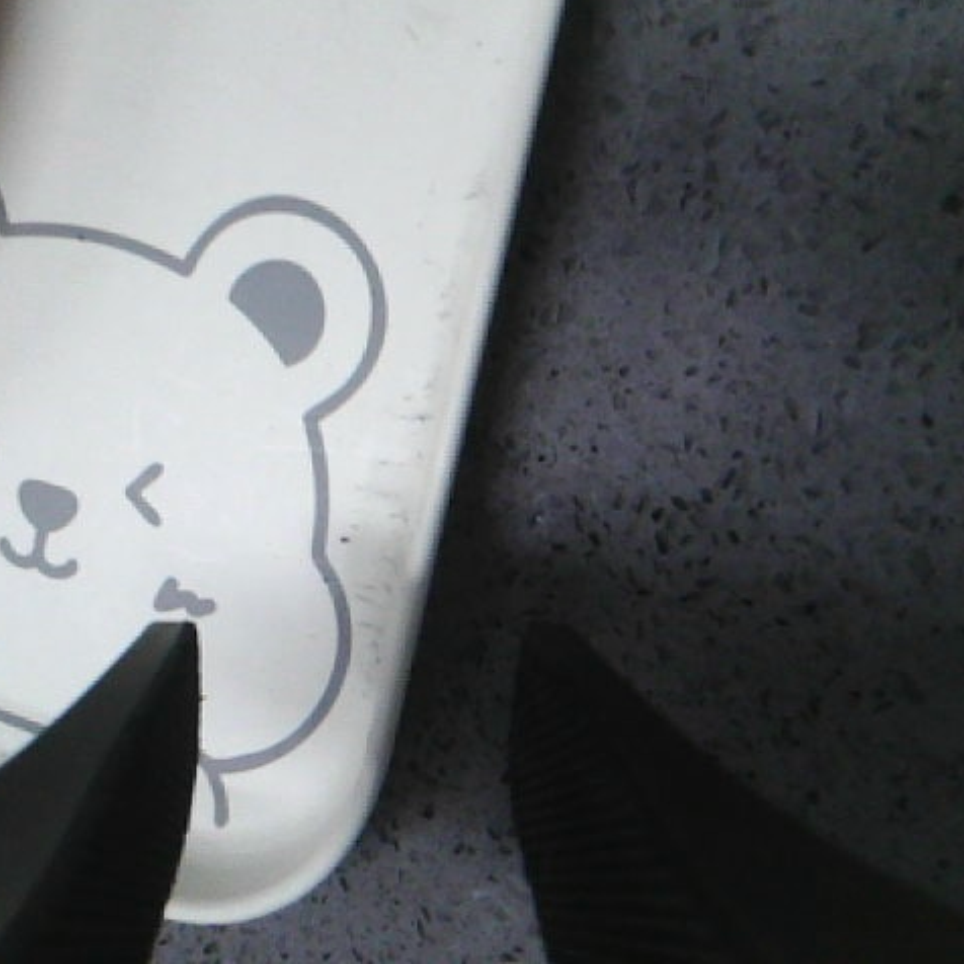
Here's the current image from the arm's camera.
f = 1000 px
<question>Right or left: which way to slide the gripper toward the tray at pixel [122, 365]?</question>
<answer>left</answer>
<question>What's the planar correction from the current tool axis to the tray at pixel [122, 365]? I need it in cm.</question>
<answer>3.9 left, 2.4 up</answer>
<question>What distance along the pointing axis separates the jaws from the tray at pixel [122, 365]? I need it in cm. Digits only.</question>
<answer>5.9</answer>
